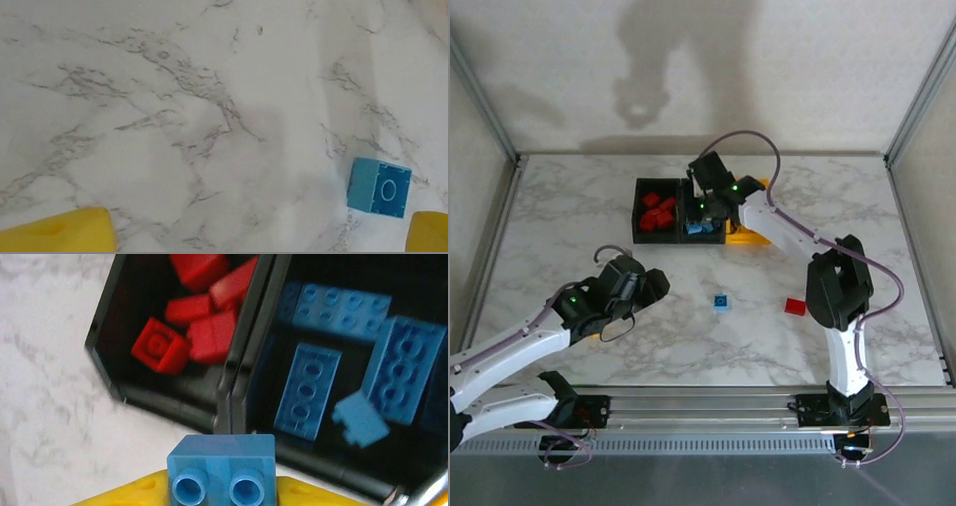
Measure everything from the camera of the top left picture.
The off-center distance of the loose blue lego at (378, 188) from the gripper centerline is 70 millimeters right.
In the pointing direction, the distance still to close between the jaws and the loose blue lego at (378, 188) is 128 millimeters.
